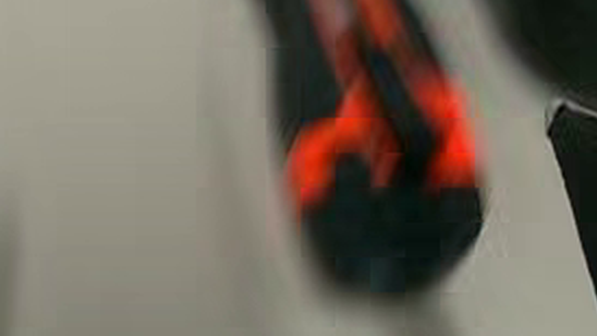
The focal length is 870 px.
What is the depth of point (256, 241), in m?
0.161
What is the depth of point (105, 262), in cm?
15.2
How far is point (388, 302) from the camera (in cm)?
15.7
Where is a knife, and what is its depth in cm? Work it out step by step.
Pixel: (351, 73)
Edges: (273, 63), (427, 34)
Span in pixels = sqrt((427 - 273)^2 + (63 - 34)^2) = 157 px
Actual span ≈ 3.3 cm
Distance = focal length * actual span / span in pixels = 870 * 3.3 / 157 = 18.3 cm
